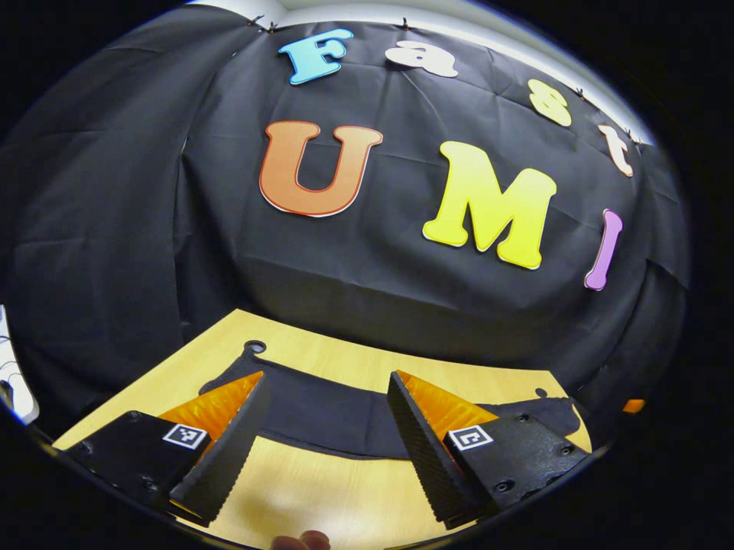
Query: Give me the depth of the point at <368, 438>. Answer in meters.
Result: About 0.312 m.
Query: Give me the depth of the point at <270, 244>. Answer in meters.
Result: About 0.559 m.
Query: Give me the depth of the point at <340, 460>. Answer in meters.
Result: About 0.260 m.
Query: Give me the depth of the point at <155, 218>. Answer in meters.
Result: About 0.494 m.
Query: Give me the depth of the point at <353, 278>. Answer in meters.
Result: About 0.564 m.
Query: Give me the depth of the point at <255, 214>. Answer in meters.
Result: About 0.551 m.
